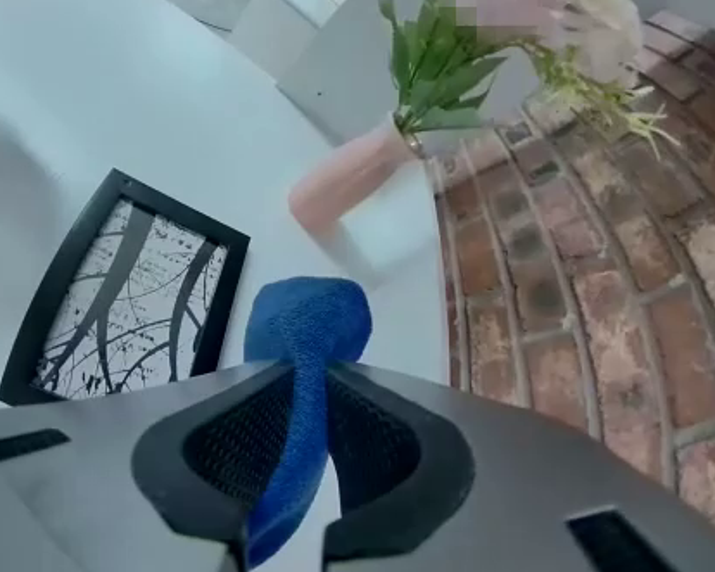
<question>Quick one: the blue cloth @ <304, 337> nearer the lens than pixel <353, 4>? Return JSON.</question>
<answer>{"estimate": true}</answer>
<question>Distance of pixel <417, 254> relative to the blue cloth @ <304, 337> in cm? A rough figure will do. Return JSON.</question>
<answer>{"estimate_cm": 21}</answer>
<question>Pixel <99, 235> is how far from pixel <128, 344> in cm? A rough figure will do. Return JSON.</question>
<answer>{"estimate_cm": 7}</answer>
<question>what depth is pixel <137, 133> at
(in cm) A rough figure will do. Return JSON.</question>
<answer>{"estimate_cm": 14}</answer>
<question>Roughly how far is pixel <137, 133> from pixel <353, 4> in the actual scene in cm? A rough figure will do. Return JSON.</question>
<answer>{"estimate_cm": 27}</answer>
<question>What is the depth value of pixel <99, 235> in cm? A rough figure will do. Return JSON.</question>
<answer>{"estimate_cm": 11}</answer>
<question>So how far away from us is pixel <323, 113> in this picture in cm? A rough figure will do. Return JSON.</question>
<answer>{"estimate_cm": 32}</answer>
